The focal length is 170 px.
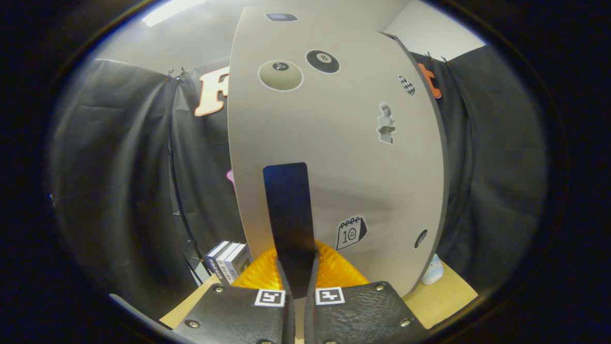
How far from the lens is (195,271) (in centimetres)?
52.1

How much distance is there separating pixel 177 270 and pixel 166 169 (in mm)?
504

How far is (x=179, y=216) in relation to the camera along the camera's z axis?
540mm

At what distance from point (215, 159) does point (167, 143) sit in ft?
0.883

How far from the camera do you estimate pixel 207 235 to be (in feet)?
1.820

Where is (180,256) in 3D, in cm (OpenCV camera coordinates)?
(-53.8, 41.2, 49.3)

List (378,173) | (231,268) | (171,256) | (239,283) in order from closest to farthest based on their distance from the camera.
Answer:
(239,283), (378,173), (231,268), (171,256)

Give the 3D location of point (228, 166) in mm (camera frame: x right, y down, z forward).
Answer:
(-258, -24, 529)

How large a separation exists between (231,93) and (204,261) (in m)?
0.802

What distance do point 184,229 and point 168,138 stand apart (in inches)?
17.37

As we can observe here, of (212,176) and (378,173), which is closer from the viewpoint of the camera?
(378,173)

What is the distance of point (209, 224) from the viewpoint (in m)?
0.551

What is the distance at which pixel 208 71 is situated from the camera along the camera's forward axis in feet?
1.661

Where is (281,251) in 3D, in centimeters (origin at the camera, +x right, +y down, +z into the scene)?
(-1.6, 6.2, 10.4)

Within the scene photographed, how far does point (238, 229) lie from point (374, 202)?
1.792ft

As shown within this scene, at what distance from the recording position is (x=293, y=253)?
106mm

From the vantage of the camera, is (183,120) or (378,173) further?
(183,120)

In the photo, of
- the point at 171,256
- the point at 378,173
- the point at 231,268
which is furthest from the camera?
the point at 171,256

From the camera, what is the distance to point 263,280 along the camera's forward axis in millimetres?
77

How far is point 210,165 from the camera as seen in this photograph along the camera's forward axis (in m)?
0.530

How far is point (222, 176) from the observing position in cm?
53.2

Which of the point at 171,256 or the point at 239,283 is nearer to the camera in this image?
the point at 239,283

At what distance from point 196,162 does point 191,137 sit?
0.378 ft
